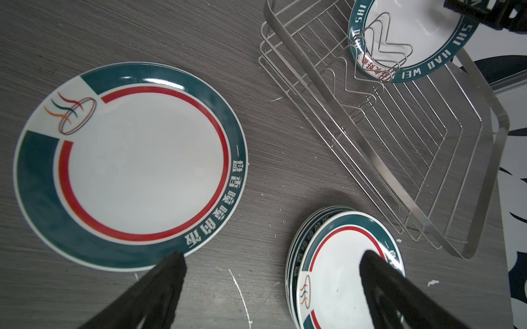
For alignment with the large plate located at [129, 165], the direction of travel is left.
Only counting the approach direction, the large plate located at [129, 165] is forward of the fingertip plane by 116 millimeters.
